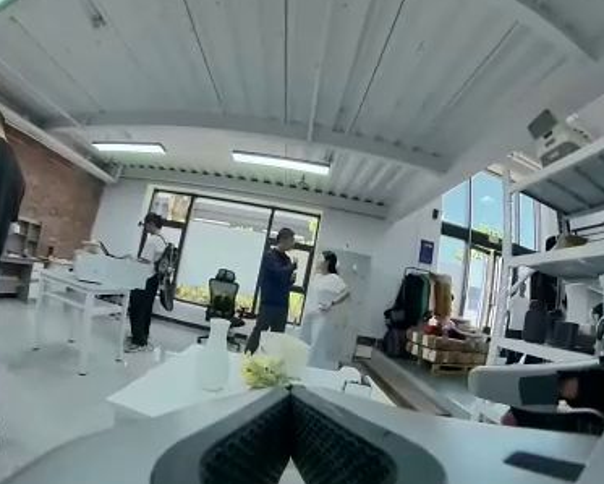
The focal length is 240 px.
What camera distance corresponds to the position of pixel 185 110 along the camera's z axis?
2.561 meters

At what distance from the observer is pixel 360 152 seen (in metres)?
2.622

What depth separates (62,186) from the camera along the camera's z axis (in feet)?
10.262

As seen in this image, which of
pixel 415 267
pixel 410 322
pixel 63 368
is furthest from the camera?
pixel 415 267

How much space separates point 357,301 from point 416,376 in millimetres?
1485

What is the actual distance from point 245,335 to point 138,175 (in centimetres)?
378.2

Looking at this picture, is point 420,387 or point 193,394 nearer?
point 193,394

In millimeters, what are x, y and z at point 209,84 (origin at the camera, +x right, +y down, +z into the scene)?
(-879, -1578, 2141)

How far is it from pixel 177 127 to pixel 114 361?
8.705 feet

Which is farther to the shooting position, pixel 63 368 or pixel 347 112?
pixel 347 112

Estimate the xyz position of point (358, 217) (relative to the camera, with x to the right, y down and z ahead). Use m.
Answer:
(1.044, -0.455, 4.490)

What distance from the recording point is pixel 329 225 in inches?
174.91

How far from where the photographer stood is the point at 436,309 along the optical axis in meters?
3.773

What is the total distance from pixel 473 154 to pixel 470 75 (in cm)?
90.8

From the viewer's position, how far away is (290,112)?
2.463 metres

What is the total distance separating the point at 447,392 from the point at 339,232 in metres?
3.041

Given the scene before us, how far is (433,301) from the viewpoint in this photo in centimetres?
377.6

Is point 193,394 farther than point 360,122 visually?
No

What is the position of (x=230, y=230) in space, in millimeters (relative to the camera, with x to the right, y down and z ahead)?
(-1333, -228, 4480)

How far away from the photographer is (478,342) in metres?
2.971

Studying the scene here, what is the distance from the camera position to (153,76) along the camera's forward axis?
200.1cm

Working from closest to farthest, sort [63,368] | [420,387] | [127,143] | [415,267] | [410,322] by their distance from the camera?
[63,368], [420,387], [127,143], [410,322], [415,267]

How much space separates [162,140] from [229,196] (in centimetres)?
157.6
